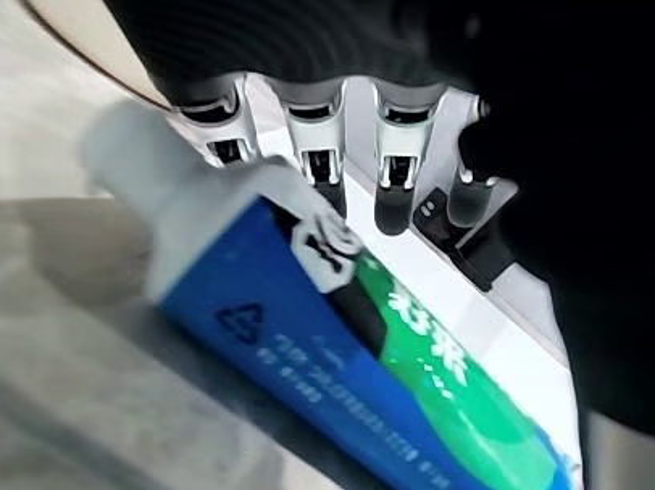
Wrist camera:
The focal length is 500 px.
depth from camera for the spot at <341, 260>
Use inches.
5.7 in.
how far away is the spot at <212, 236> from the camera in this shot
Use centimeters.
13.8 cm.
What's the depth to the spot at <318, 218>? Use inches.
5.8 in.
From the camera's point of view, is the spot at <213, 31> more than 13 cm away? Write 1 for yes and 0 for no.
0
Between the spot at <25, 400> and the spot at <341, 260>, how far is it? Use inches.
3.2 in.
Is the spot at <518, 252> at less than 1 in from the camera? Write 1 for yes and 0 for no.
0
